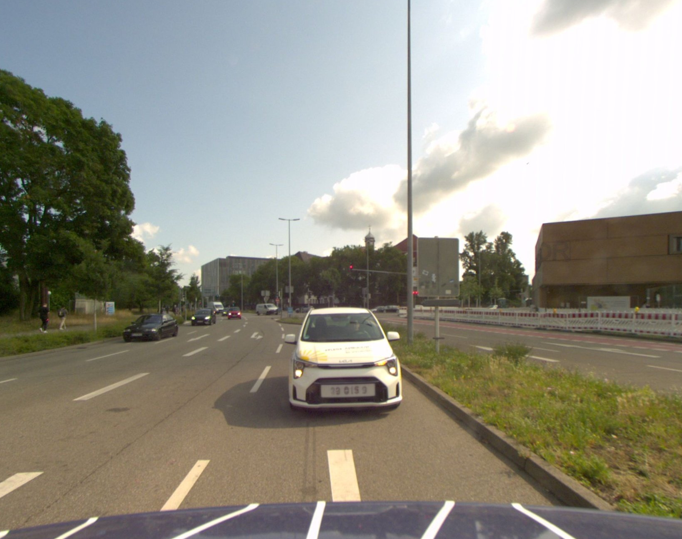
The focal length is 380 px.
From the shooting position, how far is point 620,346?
47.9ft

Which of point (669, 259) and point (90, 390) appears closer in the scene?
point (90, 390)

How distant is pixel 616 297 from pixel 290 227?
1303 inches

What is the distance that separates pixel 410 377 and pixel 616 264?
87.5ft

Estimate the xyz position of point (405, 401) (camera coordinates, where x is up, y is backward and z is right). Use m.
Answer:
(-1.60, -4.49, 0.76)

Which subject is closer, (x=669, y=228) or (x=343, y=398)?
(x=343, y=398)

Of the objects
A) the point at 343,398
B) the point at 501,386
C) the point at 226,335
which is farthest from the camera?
the point at 226,335

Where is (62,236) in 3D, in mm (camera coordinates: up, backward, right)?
(2117, -24287, -18218)

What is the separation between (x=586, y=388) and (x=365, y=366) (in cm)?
480

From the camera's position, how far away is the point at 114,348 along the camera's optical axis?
53.1 feet

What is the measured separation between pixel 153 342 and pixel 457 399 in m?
17.4

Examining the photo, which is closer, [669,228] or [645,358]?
[645,358]

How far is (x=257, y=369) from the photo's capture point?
9.91 m

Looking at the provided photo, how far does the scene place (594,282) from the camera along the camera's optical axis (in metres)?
28.1

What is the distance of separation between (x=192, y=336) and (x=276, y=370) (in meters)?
14.5

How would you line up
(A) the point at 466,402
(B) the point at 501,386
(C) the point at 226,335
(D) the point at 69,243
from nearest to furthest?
(A) the point at 466,402, (B) the point at 501,386, (C) the point at 226,335, (D) the point at 69,243

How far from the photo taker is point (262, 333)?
22883 millimetres

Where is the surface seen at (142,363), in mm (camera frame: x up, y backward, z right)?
(-2982, -11441, -6301)

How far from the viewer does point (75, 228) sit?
3027 centimetres

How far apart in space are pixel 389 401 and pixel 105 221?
1213 inches

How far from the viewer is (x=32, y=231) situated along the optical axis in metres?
26.5

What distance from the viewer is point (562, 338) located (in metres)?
17.9

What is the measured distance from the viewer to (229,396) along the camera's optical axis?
6.93 m
